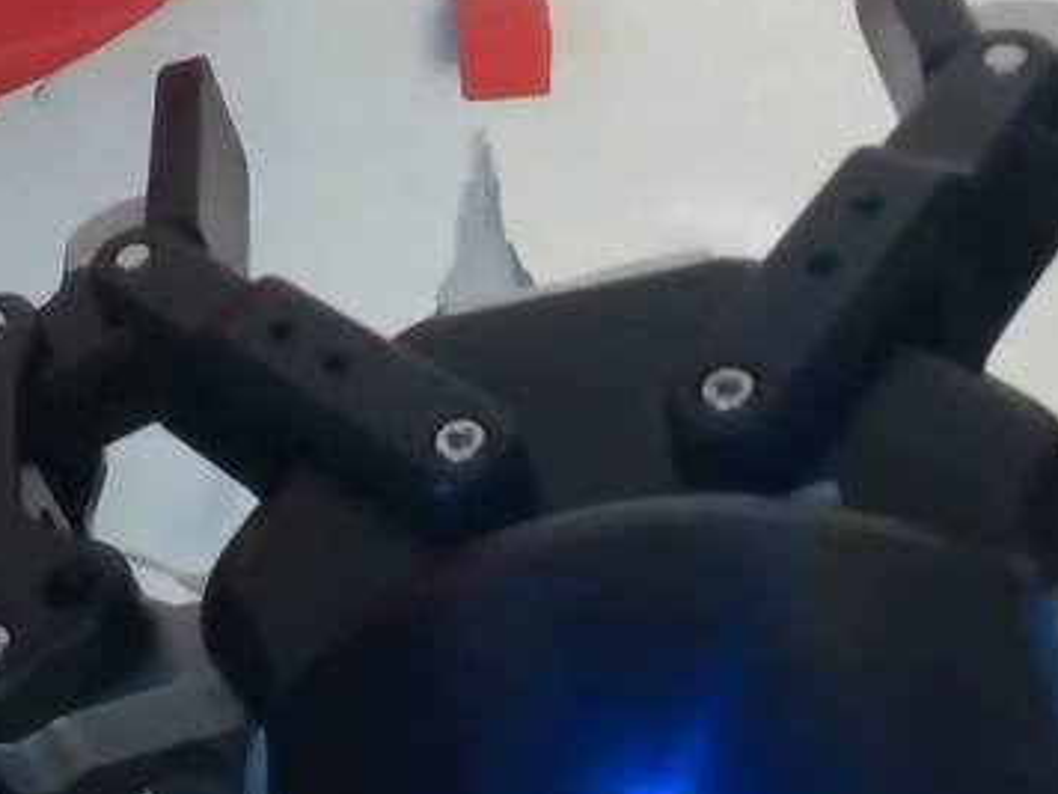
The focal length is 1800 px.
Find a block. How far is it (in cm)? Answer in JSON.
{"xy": [500, 13], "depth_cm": 57.7}
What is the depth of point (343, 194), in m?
0.66
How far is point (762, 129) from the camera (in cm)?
63.8
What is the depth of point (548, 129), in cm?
63.9
